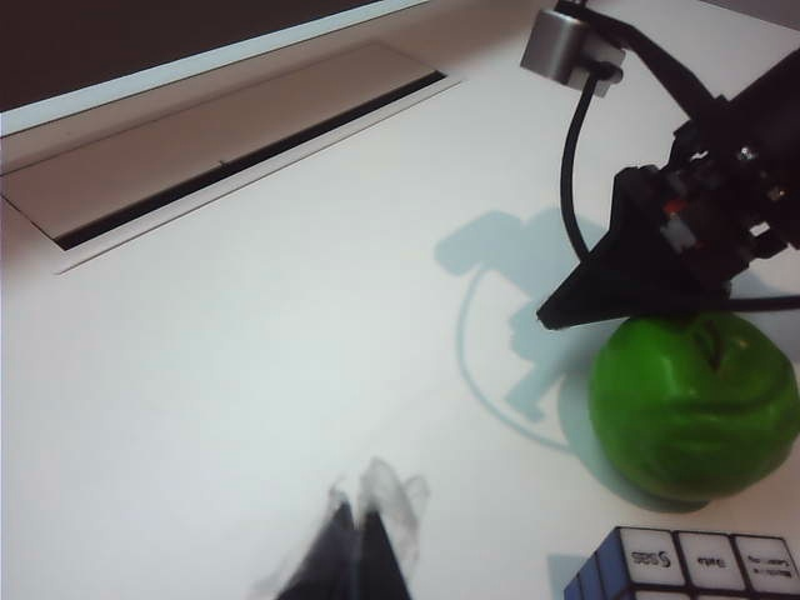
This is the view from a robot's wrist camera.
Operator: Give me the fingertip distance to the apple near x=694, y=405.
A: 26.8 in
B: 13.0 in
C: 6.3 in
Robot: C
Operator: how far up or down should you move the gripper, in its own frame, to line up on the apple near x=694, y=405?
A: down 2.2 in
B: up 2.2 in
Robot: A
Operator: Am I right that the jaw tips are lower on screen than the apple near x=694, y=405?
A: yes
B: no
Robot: A
